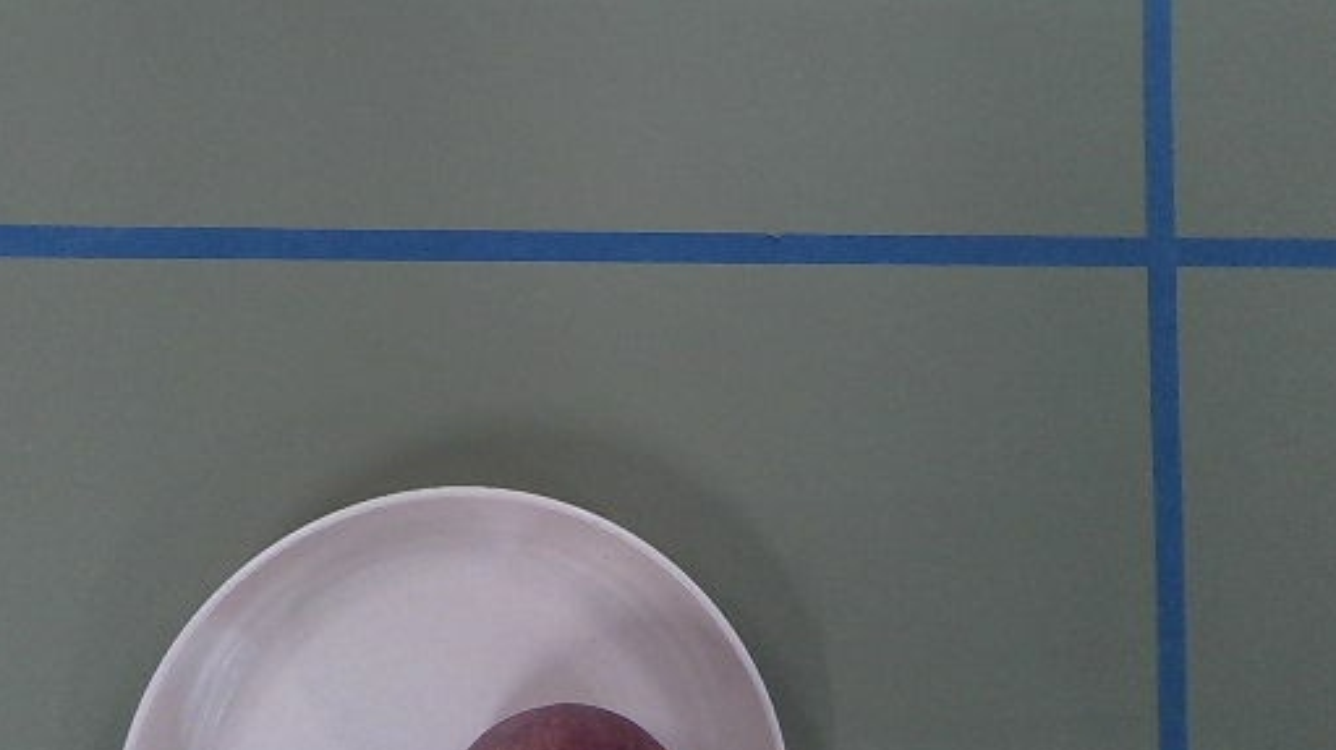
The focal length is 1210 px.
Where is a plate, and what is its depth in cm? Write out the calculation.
Location: (309, 717)
Opposite edges: (142, 701), (769, 701)
Size in the image = 769 − 142 = 627 px
Physical size ≈ 18.5 cm
Depth = focal length × physical size ÷ size in the image = 1210 × 18.5 ÷ 627 = 35.7 cm
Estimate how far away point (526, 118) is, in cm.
39.4
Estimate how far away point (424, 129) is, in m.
0.39
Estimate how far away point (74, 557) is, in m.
0.38
